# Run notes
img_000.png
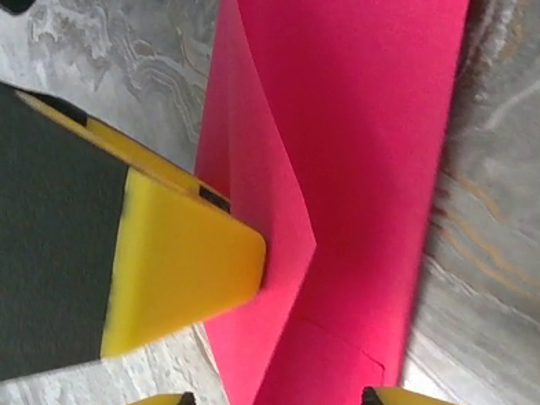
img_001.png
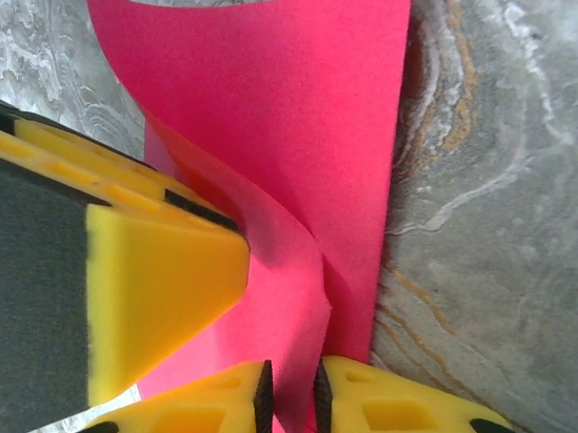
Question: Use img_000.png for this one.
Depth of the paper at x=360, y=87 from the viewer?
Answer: 132 mm, roughly.

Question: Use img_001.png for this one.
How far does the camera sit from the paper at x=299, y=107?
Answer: Around 86 mm.

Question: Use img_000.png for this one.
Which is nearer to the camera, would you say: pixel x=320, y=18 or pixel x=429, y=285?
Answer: Pixel x=429, y=285 sits closer.

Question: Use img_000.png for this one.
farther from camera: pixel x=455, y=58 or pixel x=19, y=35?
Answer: Pixel x=19, y=35 is further.

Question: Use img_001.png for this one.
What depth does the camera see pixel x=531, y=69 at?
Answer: The depth is 61 mm.

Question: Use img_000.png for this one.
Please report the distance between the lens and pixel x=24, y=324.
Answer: That's 97 mm.

